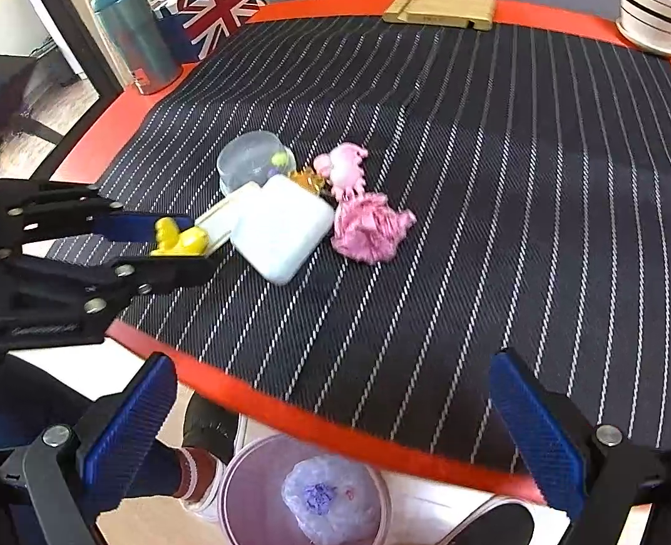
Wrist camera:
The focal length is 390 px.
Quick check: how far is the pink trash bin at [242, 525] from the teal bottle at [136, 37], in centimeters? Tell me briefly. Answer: Around 62.9 cm.
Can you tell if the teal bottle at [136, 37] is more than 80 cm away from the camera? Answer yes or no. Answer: no
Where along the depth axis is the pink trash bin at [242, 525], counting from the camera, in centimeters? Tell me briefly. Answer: Approximately 41.4 cm.
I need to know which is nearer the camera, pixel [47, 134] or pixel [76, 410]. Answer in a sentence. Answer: Pixel [76, 410] is nearer.
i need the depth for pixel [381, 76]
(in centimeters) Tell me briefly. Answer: Roughly 31.9 cm from the viewpoint.
